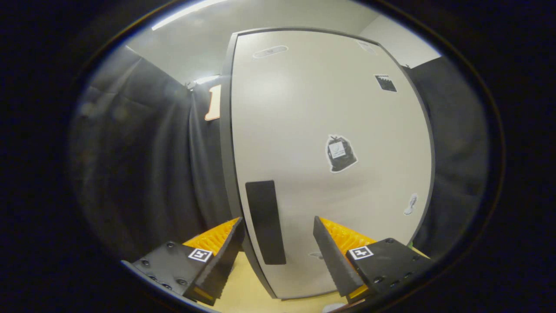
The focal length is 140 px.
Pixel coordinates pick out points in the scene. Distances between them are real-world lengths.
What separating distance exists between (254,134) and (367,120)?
0.149 meters

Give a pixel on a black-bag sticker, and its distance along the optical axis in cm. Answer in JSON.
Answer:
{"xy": [339, 153], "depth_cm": 16.2}

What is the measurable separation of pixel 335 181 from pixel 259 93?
0.527 feet

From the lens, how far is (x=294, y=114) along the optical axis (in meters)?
0.164

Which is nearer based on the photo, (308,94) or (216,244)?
(216,244)

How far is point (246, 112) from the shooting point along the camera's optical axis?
0.544 feet

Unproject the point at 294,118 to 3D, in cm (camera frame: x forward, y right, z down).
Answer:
(16.4, 1.5, -6.1)

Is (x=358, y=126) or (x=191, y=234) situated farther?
(x=191, y=234)

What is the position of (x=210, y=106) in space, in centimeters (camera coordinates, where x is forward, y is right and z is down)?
(80.5, -47.7, -42.7)

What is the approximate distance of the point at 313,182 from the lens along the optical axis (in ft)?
0.533

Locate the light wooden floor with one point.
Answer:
(248,283)

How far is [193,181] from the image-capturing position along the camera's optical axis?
2.466 feet

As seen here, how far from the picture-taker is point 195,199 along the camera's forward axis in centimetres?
73.4

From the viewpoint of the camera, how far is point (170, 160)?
638mm

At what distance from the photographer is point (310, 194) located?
162 mm

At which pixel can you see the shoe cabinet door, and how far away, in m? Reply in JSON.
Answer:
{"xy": [330, 130], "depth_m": 0.162}

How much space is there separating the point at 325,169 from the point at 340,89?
5.06 inches

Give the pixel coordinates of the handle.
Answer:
(266,221)

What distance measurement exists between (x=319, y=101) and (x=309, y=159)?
86 mm

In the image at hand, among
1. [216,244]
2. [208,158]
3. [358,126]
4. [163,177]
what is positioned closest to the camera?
[216,244]

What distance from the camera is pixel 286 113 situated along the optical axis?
0.164 meters
